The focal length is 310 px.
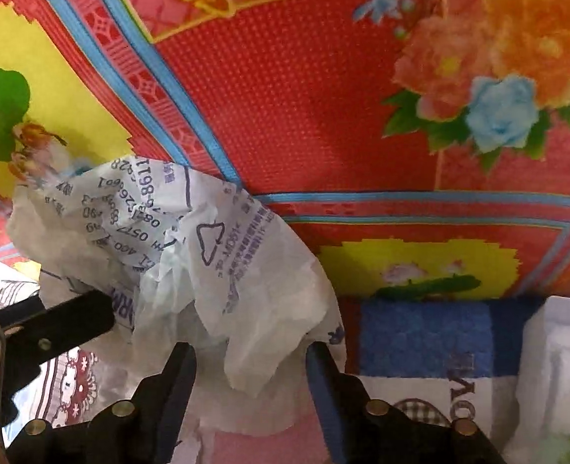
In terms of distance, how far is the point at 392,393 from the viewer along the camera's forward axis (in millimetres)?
134

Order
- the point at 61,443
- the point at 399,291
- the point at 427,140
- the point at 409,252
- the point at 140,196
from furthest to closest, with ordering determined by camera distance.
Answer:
the point at 399,291
the point at 409,252
the point at 140,196
the point at 427,140
the point at 61,443

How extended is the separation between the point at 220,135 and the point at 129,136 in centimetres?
3.3

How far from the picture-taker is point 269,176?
106mm

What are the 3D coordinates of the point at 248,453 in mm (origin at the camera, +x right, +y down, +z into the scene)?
(-16, 117, 132)

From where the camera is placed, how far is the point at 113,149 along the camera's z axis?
9.9 cm

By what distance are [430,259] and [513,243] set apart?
42 millimetres

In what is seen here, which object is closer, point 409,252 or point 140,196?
point 140,196

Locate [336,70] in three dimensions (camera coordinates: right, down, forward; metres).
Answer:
(0.014, -0.042, 0.071)

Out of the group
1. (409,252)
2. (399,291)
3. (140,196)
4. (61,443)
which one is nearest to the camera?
(61,443)

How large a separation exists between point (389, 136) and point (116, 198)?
0.10 meters

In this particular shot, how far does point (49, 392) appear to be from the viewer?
18.0 centimetres

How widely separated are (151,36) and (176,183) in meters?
0.05

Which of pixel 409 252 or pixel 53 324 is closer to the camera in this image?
pixel 53 324

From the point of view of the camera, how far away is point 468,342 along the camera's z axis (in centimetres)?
13.7

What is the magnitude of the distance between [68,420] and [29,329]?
0.15m

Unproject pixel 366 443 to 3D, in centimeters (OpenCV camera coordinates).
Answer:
(2.3, 5.3, 6.4)

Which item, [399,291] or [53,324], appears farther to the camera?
[399,291]

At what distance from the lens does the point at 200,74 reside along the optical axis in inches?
2.99

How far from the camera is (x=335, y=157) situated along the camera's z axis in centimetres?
9.6

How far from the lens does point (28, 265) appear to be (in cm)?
21.7

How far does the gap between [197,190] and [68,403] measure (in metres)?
0.21

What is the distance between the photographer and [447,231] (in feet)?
0.37
